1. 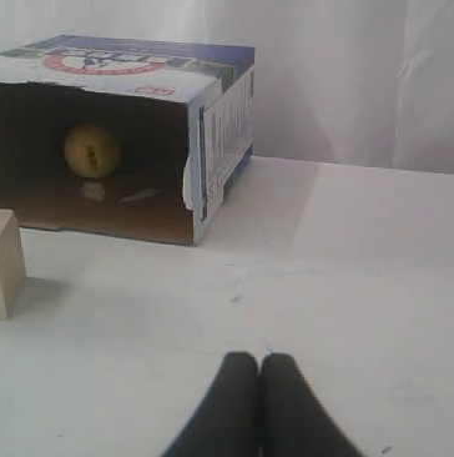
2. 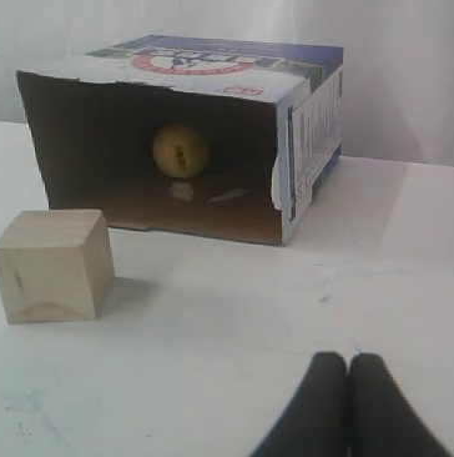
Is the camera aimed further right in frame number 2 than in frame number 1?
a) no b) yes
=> a) no
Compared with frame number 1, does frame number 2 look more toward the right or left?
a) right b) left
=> b) left
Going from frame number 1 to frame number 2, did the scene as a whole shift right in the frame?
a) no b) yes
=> b) yes
